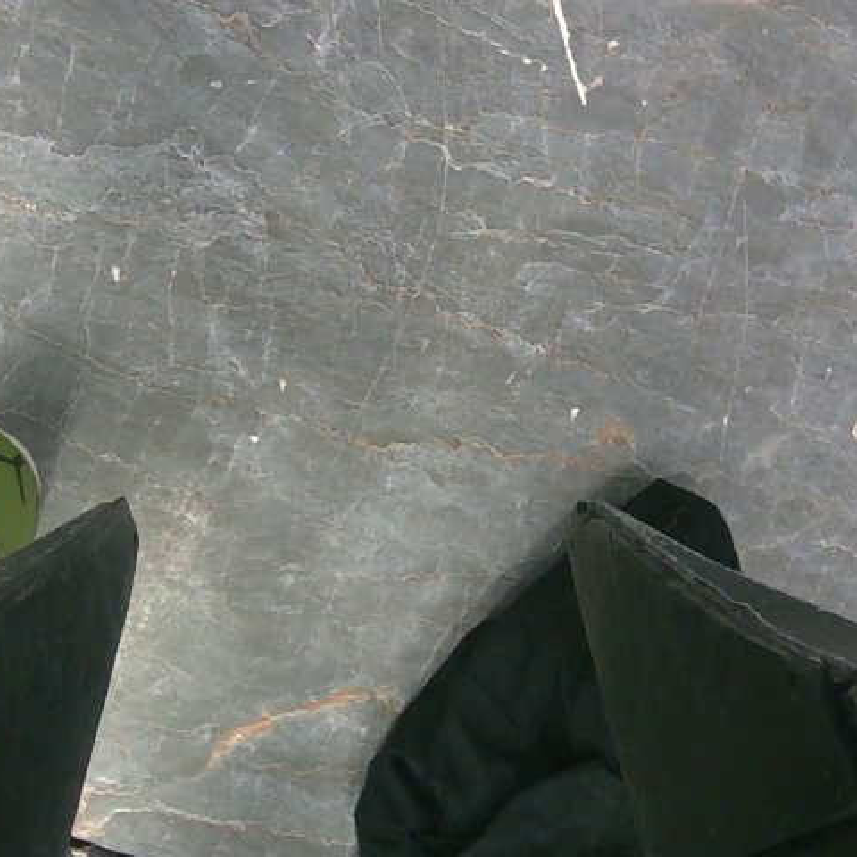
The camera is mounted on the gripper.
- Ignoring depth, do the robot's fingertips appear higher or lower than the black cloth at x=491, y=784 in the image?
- Higher.
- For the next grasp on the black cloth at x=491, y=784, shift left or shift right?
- Right.
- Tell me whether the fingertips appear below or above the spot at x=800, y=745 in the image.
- Above.
